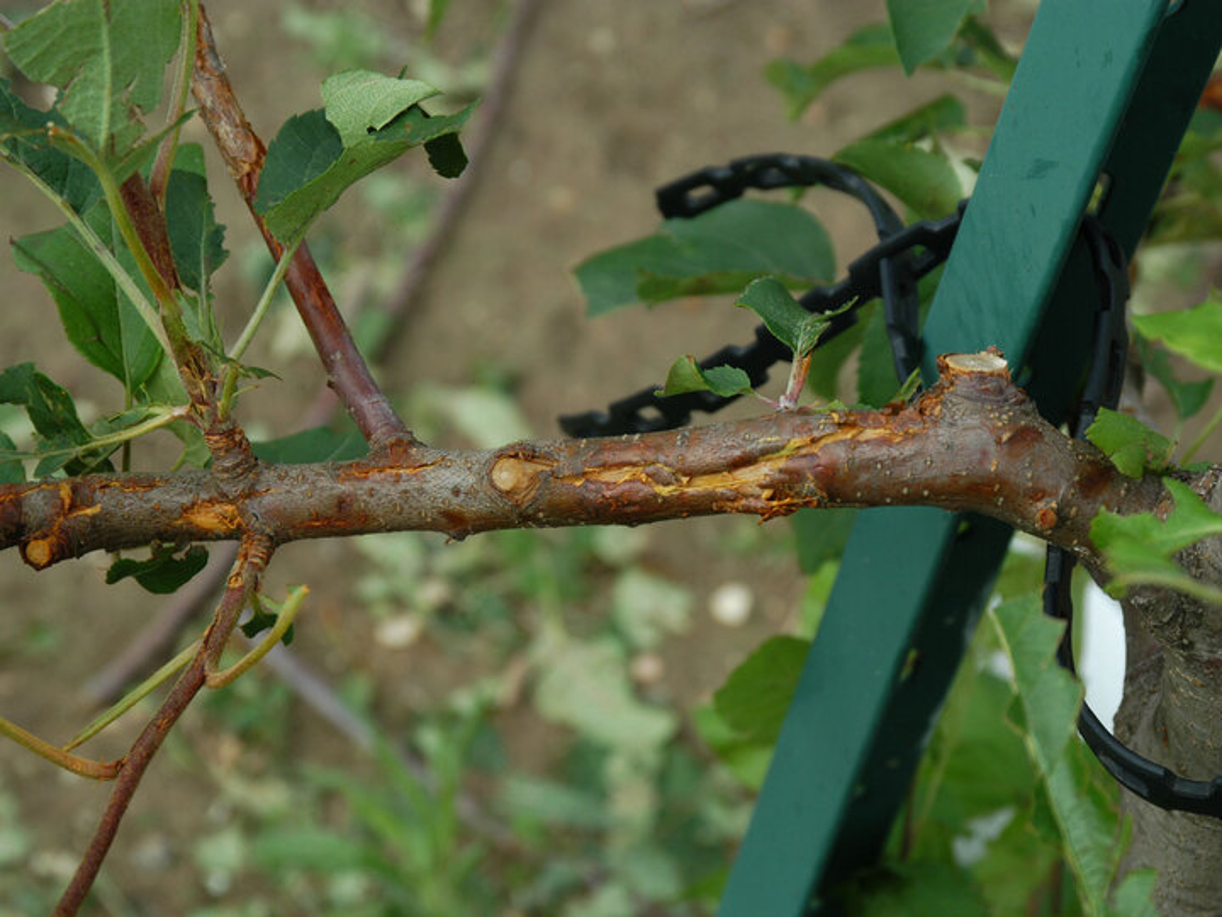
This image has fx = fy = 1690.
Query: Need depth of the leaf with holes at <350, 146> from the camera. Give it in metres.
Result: 0.428 m.
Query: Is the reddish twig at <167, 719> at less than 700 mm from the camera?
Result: Yes.
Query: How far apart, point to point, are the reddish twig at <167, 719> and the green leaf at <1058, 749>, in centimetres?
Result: 21.6 cm.
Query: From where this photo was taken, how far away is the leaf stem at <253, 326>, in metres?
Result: 0.455 m.
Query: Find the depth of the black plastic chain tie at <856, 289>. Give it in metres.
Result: 0.490 m.
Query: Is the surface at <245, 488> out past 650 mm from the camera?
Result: No.
